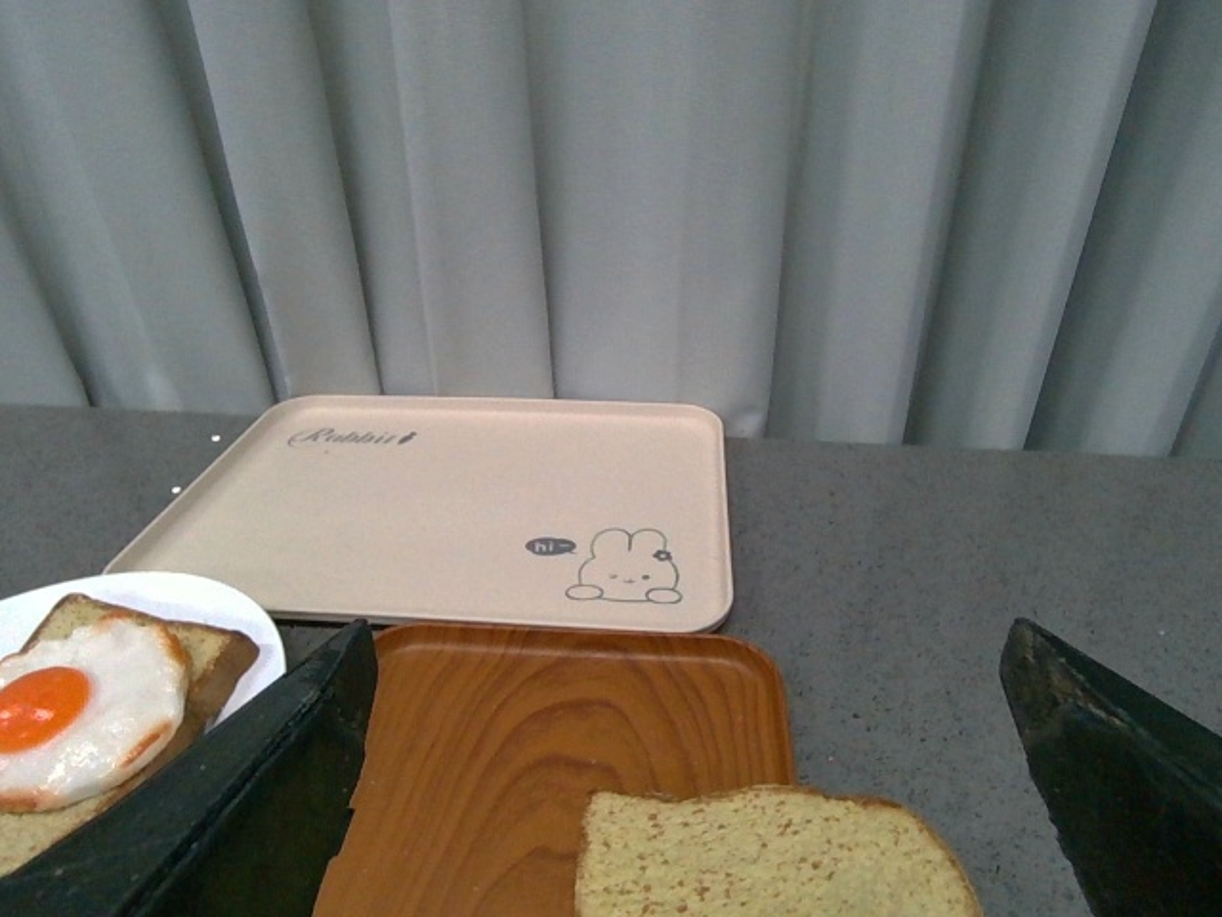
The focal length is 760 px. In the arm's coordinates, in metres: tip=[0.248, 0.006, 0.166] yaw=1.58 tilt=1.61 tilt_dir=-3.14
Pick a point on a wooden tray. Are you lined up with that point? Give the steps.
Wooden tray: at (503, 725)
Going straight down, the gripper lands: below the image
Offset right in the image ≈ -0.068 m
Offset up in the image ≈ 0.192 m
Image right, in the arm's axes = (cos(yaw), sin(yaw)) = (cos(1.58), sin(1.58)) = (-0.009, 1.000)
Image up, in the arm's axes = (-sin(yaw), cos(yaw)) = (-1.000, -0.009)
Move = offset right × image right + offset up × image up = -0.068 × (-0.009, 1.000) + 0.192 × (-1.000, -0.009) = (-0.191, -0.070) m
Goal = tip + move = (0.248, 0.006) + (-0.191, -0.070) = (0.057, -0.064) m
Distance to move = √((-0.191)² + (-0.070)²) = 0.203 m
Lined up (within 0.02 m)? 0.203 ≥ 0.02, so no
